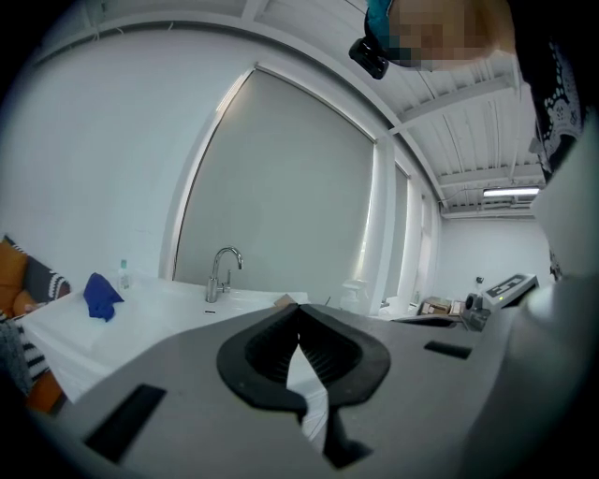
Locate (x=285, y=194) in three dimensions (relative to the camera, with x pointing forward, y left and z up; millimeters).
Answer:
(943, 71, 288)

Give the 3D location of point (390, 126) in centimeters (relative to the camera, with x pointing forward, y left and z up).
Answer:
(133.9, -122.8, 142.2)

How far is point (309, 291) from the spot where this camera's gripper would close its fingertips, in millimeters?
1041

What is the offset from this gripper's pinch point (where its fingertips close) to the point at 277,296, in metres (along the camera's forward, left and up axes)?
(0.595, 0.107, -0.266)

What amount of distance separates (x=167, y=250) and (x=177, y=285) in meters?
0.200

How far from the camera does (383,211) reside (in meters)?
1.300

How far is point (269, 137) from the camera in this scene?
2.821 ft

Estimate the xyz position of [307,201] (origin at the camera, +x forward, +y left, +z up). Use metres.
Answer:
(1.027, -0.083, 0.256)

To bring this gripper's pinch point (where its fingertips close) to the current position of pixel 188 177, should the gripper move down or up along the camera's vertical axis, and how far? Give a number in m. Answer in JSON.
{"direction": "up", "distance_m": 0.377}

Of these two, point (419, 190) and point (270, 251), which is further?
point (419, 190)

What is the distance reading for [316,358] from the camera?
7.3cm

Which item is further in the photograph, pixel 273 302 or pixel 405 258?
pixel 405 258

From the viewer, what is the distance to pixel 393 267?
1.669 metres

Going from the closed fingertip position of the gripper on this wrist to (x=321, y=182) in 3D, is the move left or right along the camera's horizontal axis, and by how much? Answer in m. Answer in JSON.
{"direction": "right", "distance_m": 0.195}

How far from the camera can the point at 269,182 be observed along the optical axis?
2.898ft

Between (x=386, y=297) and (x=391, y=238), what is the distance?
90.4 centimetres

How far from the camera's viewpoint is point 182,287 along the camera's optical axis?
50.5 cm

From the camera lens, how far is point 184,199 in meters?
0.646

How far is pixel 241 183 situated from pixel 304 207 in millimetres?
463

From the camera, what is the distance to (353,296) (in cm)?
41.9

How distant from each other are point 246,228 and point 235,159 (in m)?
0.444

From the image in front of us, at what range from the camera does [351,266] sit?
4.252 ft

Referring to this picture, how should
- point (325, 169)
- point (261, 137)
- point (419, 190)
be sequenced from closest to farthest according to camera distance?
point (261, 137)
point (325, 169)
point (419, 190)

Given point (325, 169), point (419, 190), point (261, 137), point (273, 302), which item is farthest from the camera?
point (419, 190)

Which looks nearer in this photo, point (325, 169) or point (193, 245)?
point (193, 245)

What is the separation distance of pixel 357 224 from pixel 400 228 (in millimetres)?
968

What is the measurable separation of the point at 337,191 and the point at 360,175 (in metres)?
0.423
